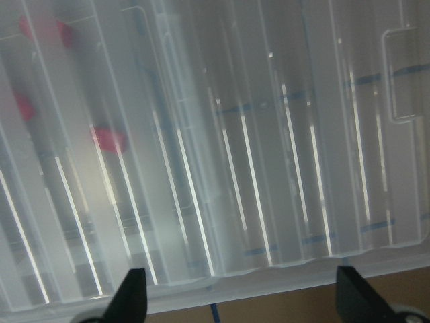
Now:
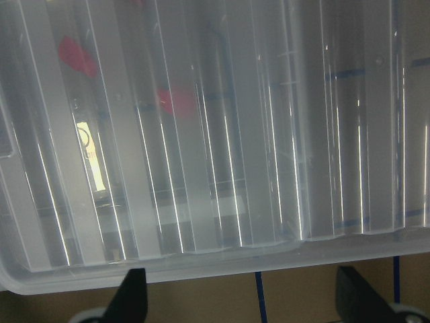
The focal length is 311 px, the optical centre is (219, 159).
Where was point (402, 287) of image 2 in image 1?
hidden
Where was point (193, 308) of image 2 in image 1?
out of view
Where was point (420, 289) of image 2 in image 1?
hidden
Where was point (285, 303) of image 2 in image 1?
out of view
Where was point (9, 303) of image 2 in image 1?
out of view
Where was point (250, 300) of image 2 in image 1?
out of view
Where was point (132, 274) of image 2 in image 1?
on the gripper
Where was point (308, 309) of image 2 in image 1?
out of view
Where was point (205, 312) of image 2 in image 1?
out of view
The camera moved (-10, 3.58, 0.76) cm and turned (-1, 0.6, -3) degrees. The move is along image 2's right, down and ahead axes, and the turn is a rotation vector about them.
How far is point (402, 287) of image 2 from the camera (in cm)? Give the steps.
Match in image 1: hidden, so can't triangulate
Depth by eye ~ 54.3 cm
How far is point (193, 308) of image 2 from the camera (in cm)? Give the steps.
Match in image 1: out of view, so can't triangulate
Depth by eye ~ 54.7 cm
